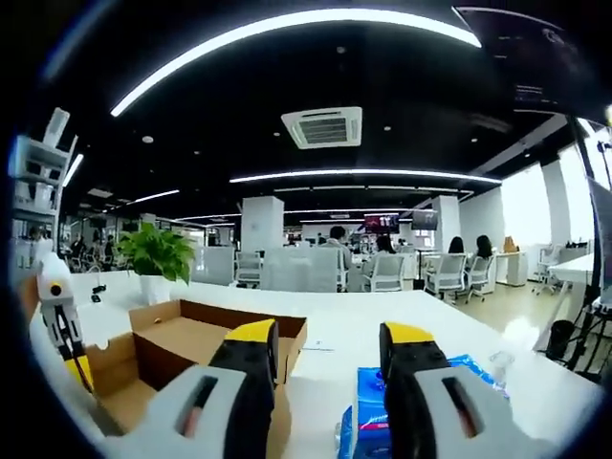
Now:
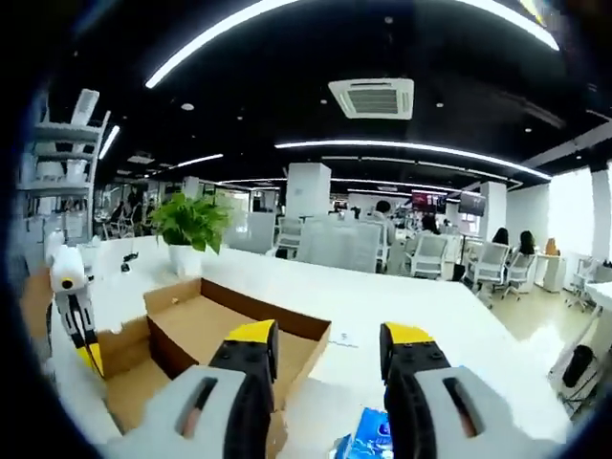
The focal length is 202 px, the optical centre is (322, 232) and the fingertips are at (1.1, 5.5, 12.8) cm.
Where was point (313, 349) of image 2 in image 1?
[291, 346]
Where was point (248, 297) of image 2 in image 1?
[233, 311]
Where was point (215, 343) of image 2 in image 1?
[213, 345]
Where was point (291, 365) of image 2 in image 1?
[282, 365]
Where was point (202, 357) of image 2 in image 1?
[199, 359]
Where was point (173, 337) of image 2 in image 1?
[164, 347]
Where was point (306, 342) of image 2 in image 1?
[286, 340]
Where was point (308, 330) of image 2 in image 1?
[289, 330]
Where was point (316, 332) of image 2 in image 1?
[293, 330]
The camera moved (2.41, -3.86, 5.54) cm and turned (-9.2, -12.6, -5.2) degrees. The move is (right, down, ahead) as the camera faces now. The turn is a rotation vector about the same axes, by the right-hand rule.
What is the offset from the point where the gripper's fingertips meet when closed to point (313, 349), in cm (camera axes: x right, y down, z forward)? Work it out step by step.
Same point in image 1: (291, 346)
Lens distortion: large, but it has little effect on this depth
With the camera's turn undone = (291, 346) rotated by (9.2, 12.6, 5.2) degrees = (328, 304)
Parallax in y = 304 − 349 = -45 px
Pixels from centre = 304 − 232 = 72 px
Depth = (focal length × move down − pixels from centre × move ahead) / parallax = (202 × (-3.86) − 72 × 5.54) / (-45) = (-779.72 − 398.88) / (-45) = -1178.6 / (-45) = 26.2 cm
Right of the camera ≈ -1.2 cm
Down from the camera ≈ 17.2 cm
From the fingertips = (right, down, depth) − fingertips = (-1.2, 17.2, 26.2) − (1.1, 5.5, 12.8) = (-2.3, 11.7, 13.4) cm
Between the fingers? no
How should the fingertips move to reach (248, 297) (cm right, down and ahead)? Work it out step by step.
Same point in image 1: (233, 311)
Lens distortion: too large to triangulate
Depth ≈ 33.2 cm
Right of the camera ≈ -13.3 cm
Down from the camera ≈ 11.7 cm
From the fingertips = (right, down, depth) − fingertips = (-13.3, 11.7, 33.2) − (1.1, 5.5, 12.8) = (-14.4, 6.2, 20.4) cm
Between the fingers? no
